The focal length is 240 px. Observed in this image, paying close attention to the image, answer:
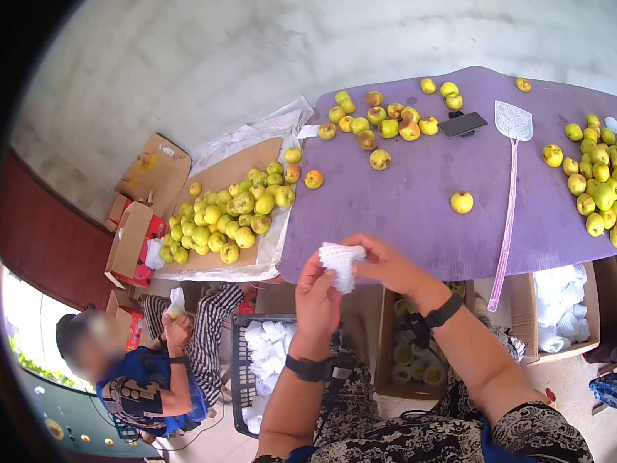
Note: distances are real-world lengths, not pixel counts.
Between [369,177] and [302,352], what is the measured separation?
1.655ft

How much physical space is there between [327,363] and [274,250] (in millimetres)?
409

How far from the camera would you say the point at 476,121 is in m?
0.52

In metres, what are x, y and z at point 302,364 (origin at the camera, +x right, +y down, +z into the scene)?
(-0.016, 0.198, 0.317)

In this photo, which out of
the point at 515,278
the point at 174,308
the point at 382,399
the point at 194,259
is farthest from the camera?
the point at 194,259

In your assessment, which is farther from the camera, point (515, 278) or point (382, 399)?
point (382, 399)

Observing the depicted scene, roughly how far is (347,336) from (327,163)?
0.62 metres

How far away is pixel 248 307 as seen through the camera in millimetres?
1109

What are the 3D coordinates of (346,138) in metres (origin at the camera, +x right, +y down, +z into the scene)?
(0.122, -0.320, 0.766)

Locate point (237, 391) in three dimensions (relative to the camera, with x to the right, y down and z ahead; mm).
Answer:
(-298, 579, 708)

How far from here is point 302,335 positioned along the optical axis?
0.33 metres

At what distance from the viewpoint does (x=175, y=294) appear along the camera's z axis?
2.655ft

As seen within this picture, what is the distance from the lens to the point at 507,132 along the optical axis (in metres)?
0.48

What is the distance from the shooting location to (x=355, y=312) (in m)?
0.92

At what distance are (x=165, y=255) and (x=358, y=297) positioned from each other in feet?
2.89

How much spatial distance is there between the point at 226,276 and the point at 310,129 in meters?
0.61

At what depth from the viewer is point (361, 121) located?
694 mm

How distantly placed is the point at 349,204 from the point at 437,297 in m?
0.39

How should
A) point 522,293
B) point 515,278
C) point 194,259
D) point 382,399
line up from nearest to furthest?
point 522,293, point 515,278, point 382,399, point 194,259

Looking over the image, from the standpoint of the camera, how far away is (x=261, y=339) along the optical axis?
0.82 m

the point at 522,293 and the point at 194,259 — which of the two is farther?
the point at 194,259

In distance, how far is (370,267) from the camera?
33.1cm

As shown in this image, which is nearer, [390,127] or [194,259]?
[390,127]
